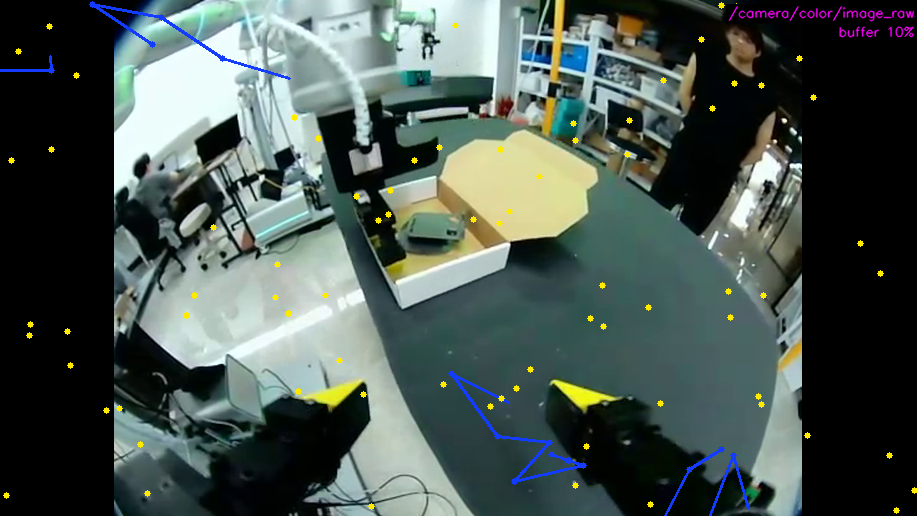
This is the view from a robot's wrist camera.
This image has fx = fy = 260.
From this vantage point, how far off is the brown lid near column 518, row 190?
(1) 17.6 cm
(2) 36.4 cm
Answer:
(2) 36.4 cm
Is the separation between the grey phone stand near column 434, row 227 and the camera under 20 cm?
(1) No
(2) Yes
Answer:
(1) No
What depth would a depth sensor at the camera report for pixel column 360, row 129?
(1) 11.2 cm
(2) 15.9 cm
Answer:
(2) 15.9 cm
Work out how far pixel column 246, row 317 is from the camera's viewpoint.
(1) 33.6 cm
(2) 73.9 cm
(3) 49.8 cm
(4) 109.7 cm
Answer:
(4) 109.7 cm
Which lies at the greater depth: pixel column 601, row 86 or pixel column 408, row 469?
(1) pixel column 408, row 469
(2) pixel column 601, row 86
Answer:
(2) pixel column 601, row 86
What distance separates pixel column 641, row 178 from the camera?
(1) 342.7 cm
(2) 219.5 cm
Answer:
(2) 219.5 cm
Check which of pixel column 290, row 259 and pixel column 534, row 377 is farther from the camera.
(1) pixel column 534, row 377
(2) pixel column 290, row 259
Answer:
(2) pixel column 290, row 259
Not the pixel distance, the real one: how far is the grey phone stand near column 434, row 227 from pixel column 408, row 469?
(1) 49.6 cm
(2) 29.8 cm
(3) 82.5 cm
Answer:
(3) 82.5 cm
